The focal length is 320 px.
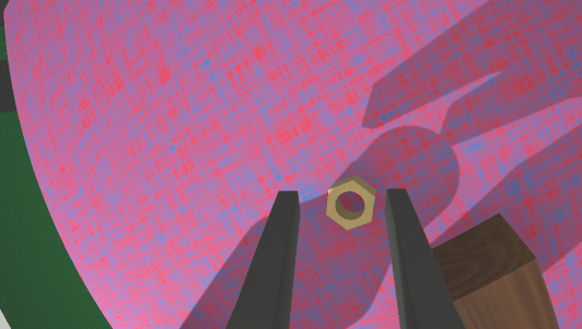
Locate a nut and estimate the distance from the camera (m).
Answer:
[348, 215], 0.136 m

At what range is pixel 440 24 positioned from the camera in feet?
0.373

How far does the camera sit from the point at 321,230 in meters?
0.148

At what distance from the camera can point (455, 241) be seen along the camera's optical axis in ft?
0.409

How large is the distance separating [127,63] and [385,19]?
0.145 m

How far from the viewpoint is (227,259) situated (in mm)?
169

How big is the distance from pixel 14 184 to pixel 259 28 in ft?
7.419

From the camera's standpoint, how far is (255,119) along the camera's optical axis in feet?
0.485

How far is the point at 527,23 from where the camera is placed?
0.329 feet

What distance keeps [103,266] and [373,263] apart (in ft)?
0.654

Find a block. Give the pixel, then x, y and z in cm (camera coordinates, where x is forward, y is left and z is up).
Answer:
(498, 294), at (8.4, -6.6, -4.4)

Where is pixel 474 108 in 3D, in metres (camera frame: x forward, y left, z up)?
(0.116, -0.075, 0.023)

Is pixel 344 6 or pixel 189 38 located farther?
pixel 189 38

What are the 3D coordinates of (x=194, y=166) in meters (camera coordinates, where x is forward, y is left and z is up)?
(0.164, 0.051, -0.001)

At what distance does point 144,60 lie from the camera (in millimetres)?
164

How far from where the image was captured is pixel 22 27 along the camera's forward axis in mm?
210

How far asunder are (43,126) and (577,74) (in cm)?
34.8
